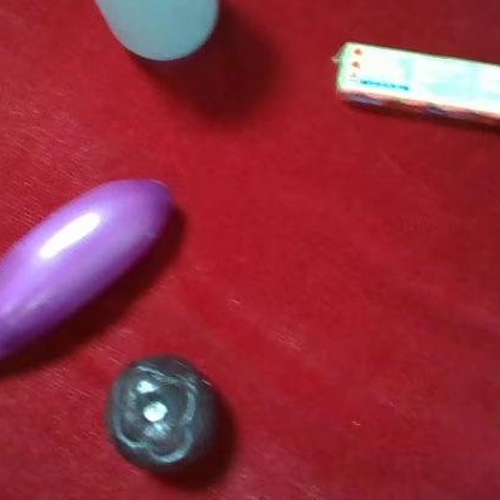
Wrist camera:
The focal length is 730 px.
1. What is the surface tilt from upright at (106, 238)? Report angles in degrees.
66 deg
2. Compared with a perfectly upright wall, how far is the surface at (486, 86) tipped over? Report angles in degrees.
89 deg
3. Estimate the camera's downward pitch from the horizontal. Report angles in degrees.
82 deg
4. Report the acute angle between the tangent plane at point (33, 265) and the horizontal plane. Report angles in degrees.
5 deg
